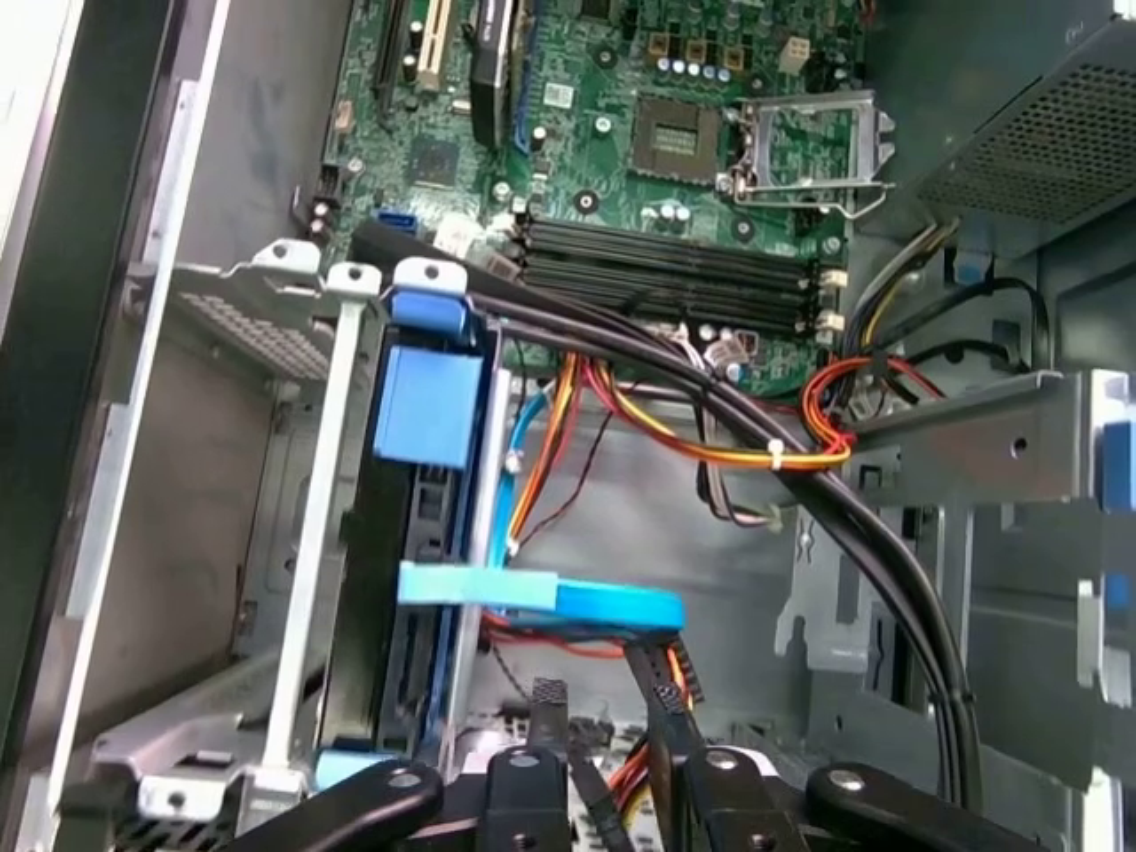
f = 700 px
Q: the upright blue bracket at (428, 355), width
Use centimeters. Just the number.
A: 2.2
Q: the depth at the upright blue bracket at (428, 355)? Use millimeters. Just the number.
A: 167
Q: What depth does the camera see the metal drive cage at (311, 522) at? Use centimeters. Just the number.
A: 16.2
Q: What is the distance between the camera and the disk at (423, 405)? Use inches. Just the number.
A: 6.5
